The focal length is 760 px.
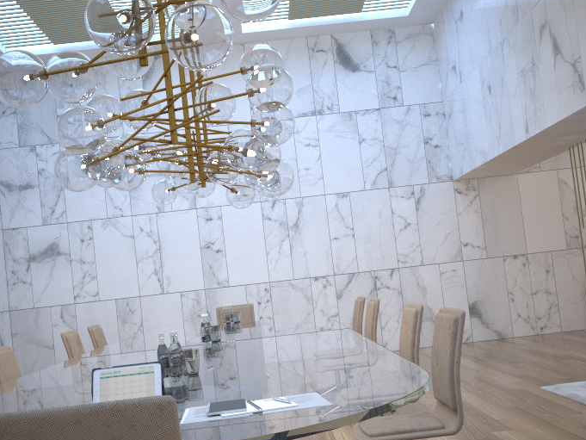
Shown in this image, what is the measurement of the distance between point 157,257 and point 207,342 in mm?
6116

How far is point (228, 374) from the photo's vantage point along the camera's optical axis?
3.42m

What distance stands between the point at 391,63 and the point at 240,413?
10.3 m

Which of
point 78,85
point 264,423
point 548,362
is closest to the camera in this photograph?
point 264,423

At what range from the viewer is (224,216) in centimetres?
1176

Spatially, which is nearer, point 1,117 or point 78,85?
point 78,85

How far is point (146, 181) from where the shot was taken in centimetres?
1177

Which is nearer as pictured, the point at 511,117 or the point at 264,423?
the point at 264,423

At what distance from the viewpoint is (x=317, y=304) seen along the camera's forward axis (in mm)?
11695

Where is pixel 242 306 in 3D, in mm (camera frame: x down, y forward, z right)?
(1153, 10076, -674)

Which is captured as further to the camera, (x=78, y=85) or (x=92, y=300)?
(x=92, y=300)

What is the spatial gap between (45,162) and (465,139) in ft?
20.8

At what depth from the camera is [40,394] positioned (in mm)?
3433

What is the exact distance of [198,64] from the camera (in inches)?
122

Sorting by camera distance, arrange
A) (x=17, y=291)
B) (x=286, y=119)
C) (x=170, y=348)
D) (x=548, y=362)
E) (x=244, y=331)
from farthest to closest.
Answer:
(x=17, y=291), (x=548, y=362), (x=244, y=331), (x=286, y=119), (x=170, y=348)

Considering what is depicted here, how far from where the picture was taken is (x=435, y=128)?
39.3ft

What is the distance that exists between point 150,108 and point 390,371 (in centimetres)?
296

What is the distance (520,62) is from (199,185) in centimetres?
387

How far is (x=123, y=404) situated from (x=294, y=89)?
10.5 m

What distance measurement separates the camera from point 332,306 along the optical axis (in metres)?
11.7

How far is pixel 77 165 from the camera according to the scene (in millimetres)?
4558

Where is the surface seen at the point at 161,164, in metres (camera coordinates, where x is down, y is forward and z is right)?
(-0.45, 6.12, -1.06)

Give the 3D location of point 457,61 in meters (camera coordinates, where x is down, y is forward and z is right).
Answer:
(-2.25, 11.00, 2.34)
